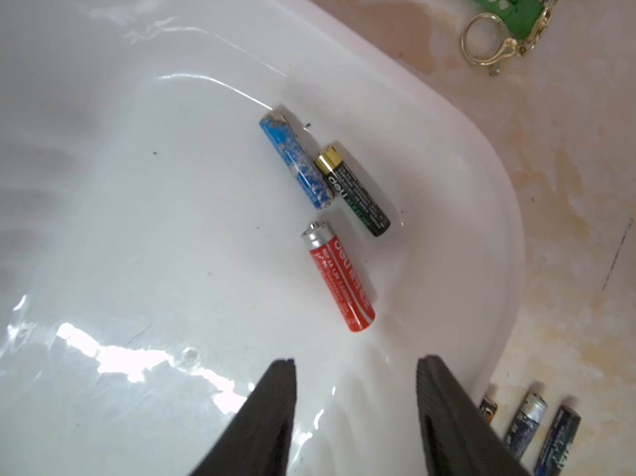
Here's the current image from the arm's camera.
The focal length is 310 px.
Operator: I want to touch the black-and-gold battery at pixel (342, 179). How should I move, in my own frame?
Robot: Left: 6 mm, up: 38 mm, forward: 61 mm.
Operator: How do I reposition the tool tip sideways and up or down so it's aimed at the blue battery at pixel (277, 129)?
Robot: Left: 32 mm, up: 58 mm.
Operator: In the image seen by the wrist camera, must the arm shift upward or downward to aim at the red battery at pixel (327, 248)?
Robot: Up.
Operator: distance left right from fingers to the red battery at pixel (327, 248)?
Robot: Left: 12 mm.
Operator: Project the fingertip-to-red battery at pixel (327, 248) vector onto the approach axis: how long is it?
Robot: ~49 mm.
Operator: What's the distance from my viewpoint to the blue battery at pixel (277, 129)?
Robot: ~126 mm.
